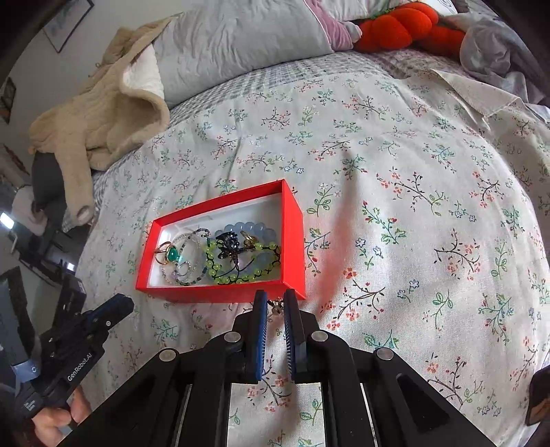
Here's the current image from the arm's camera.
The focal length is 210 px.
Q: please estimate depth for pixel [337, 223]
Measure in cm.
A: 20.6
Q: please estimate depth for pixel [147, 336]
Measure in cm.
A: 22.6
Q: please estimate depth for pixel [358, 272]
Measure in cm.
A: 16.6
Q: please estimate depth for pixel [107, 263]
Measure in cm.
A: 33.2
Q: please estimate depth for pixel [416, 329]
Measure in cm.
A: 13.4
